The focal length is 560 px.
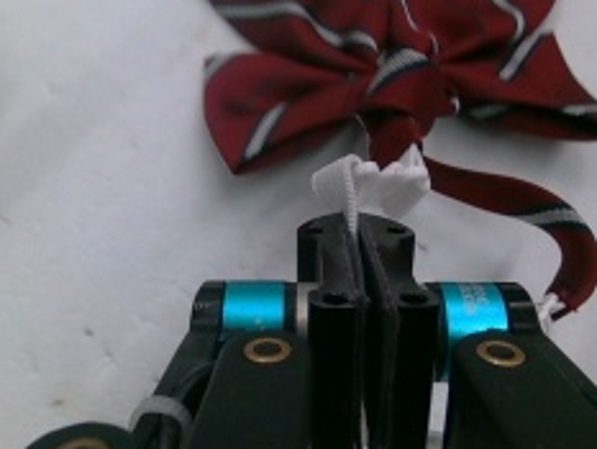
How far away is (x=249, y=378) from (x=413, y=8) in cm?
17.3

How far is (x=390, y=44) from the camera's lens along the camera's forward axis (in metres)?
0.192

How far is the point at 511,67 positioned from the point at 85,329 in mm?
163

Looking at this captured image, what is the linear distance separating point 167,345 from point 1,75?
0.114m

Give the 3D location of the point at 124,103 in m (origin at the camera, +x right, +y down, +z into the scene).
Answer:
(-0.060, -0.041, 0.191)

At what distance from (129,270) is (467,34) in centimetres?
13.8

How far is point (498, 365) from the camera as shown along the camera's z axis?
70mm

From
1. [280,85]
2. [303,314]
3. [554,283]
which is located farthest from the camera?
[280,85]

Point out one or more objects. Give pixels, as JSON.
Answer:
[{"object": "white elastic cord", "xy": [370, 186]}]

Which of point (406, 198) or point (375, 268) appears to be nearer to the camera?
point (375, 268)

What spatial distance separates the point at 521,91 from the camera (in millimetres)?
175

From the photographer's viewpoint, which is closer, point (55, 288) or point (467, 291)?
point (467, 291)

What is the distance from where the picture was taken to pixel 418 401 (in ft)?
0.270

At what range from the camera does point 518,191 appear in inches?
6.27

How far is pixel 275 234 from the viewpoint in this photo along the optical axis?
0.175m

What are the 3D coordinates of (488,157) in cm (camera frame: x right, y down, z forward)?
(6.4, -2.2, 18.8)

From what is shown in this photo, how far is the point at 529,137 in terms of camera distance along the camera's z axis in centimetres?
19.2

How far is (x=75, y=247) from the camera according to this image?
17.1cm
